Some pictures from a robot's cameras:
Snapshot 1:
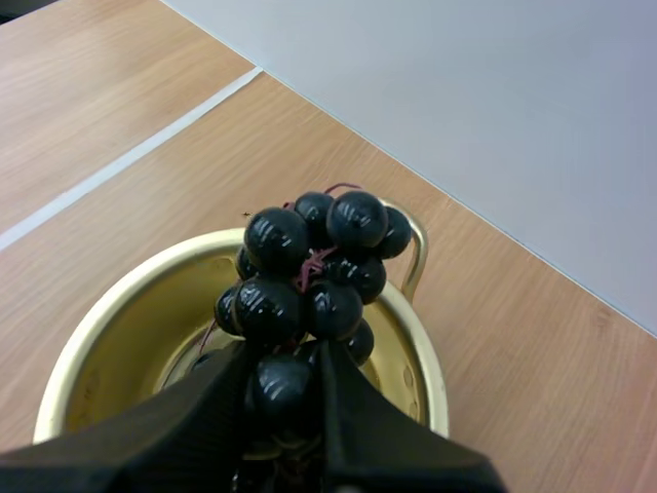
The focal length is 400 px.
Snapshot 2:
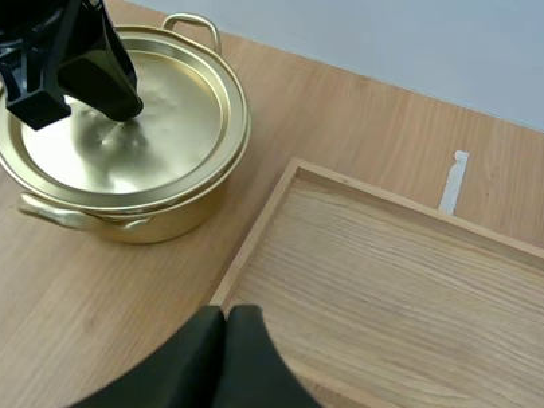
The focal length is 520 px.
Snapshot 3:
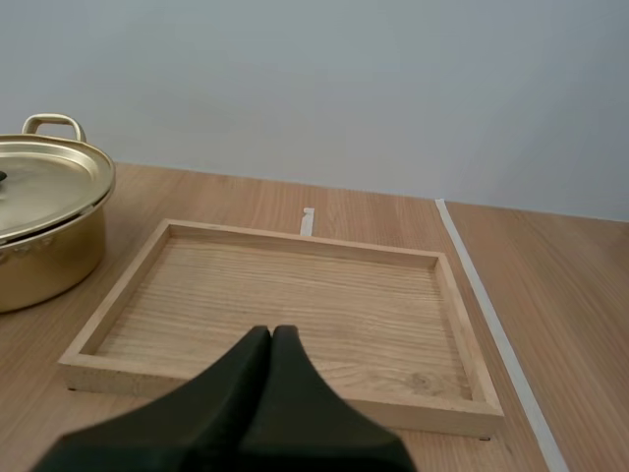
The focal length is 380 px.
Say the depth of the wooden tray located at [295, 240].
Approximately 0.342 m.
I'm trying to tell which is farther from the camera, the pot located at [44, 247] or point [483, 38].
Point [483, 38].
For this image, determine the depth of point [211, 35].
Approximately 0.388 m.
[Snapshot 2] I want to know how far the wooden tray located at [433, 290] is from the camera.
Approximately 0.372 m.
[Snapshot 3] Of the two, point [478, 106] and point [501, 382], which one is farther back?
Point [478, 106].
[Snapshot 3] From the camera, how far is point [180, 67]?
Approximately 0.408 m.
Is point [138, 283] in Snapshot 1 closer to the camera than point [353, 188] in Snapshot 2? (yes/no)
Yes.
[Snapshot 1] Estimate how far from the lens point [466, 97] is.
Approximately 0.308 m.
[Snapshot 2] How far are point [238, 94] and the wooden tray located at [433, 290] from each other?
Approximately 0.203 m.
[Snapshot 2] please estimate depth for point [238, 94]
Approximately 0.390 m.
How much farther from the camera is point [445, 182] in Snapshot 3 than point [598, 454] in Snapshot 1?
0.249 m.
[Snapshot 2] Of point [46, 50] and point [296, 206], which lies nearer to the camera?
Point [46, 50].
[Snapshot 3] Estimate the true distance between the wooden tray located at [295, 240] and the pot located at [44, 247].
Approximately 0.186 m.
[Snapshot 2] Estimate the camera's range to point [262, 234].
Approximately 0.384 m.
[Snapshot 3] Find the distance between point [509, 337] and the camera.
Approximately 0.303 m.
